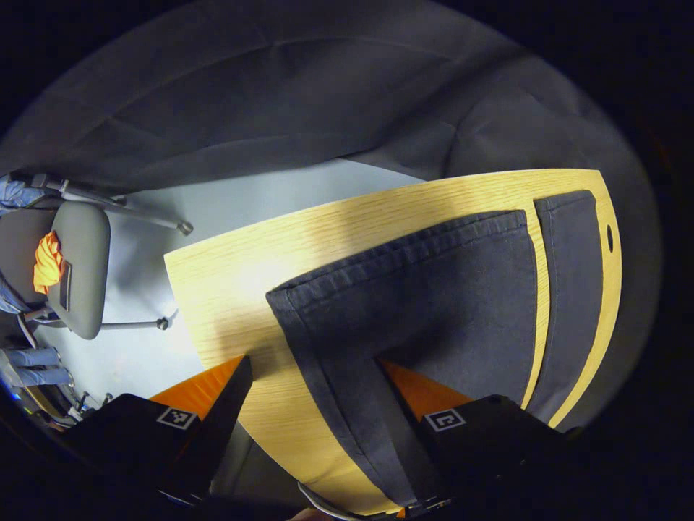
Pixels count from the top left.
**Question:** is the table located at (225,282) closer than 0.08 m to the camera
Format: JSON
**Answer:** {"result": false}

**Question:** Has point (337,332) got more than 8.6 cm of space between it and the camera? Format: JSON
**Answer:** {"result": true}

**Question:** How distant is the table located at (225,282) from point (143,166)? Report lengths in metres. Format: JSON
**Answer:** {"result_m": 0.863}

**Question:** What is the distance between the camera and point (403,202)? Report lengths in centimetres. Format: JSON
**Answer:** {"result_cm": 14.0}

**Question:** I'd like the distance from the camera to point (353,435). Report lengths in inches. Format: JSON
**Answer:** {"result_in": 5.3}

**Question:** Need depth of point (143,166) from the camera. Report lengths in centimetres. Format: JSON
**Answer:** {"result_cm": 52.5}

